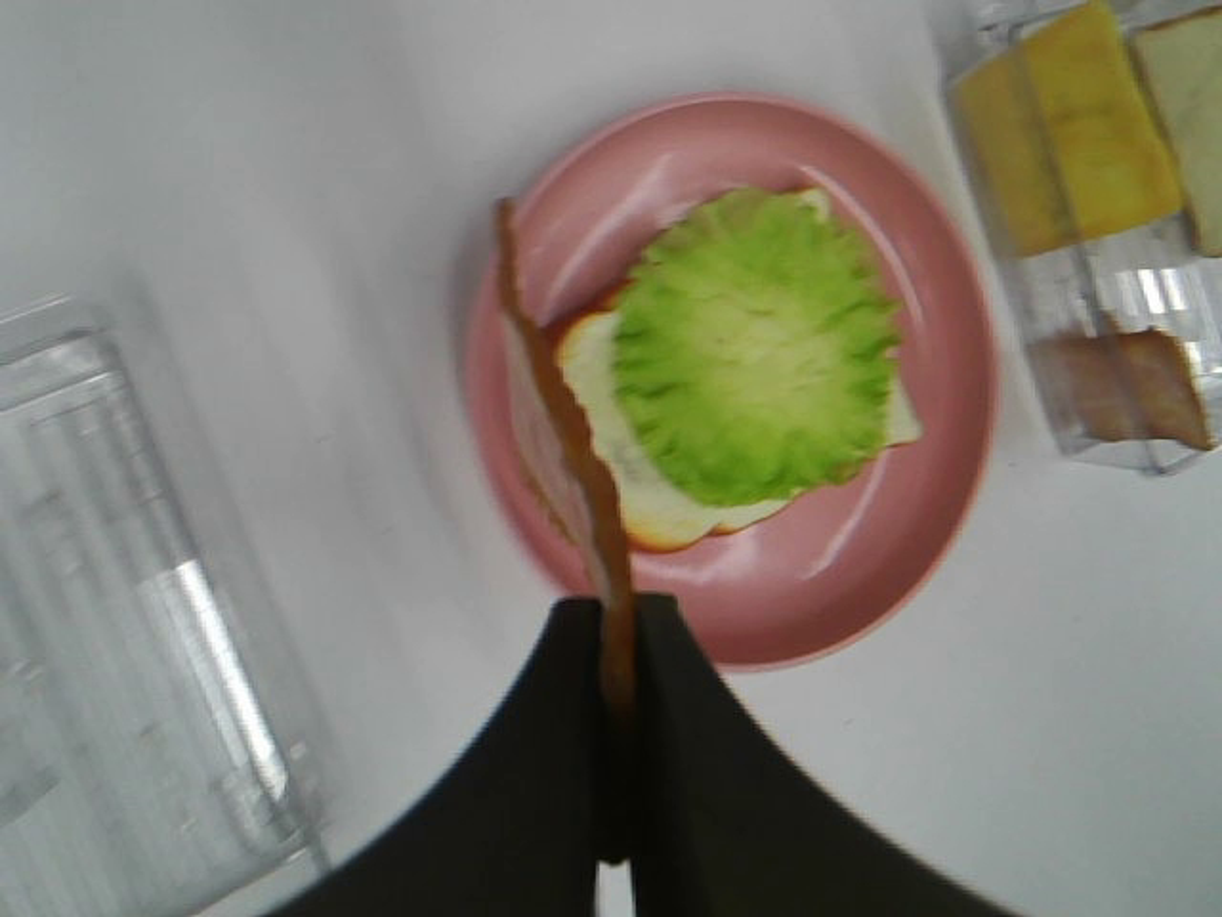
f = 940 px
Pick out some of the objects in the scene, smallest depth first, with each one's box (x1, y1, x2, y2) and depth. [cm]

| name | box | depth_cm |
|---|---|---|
| clear plastic container | [0, 300, 325, 917] | 31.2 |
| green lettuce | [613, 187, 899, 506] | 34.1 |
| yellow sponge block | [957, 0, 1182, 256] | 34.9 |
| pink plate | [468, 94, 995, 667] | 36.8 |
| clear plastic container | [947, 0, 1222, 474] | 37.2 |

